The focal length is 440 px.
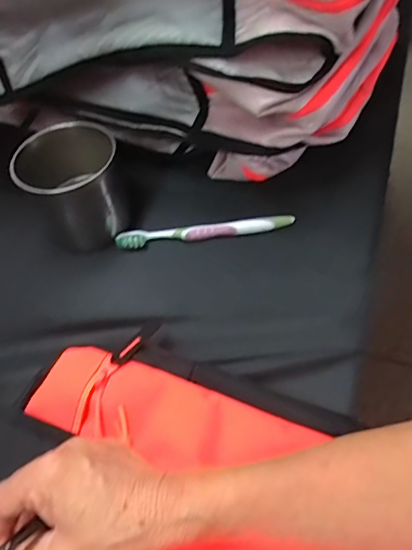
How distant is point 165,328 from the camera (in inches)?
16.06

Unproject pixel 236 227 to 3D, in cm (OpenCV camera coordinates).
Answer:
(3.2, -5.0, 46.1)

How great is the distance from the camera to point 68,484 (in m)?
0.257

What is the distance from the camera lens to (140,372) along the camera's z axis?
34.5 cm

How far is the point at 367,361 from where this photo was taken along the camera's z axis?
1167mm

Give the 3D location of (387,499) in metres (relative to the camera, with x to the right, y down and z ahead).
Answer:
(0.105, 0.131, 0.256)

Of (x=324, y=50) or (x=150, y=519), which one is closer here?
(x=150, y=519)

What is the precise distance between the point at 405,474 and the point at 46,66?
45.1 centimetres

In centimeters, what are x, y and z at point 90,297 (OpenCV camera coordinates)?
(-11.6, 2.2, 44.1)

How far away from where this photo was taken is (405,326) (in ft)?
3.945

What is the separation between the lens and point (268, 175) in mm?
494

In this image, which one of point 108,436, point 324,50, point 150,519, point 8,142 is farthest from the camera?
point 8,142

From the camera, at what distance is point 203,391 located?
0.341 meters

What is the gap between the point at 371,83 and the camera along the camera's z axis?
517 mm

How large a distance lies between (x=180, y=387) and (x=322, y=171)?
11.86 inches

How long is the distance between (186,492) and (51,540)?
3.22 inches

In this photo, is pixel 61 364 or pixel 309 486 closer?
pixel 309 486

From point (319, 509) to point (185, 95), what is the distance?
15.67 inches

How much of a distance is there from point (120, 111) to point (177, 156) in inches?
3.23

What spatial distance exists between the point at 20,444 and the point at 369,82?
0.514 metres

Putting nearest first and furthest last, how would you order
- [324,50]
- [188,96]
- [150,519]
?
[150,519] → [324,50] → [188,96]

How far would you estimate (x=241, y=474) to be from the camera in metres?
0.267

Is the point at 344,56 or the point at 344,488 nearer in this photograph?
the point at 344,488
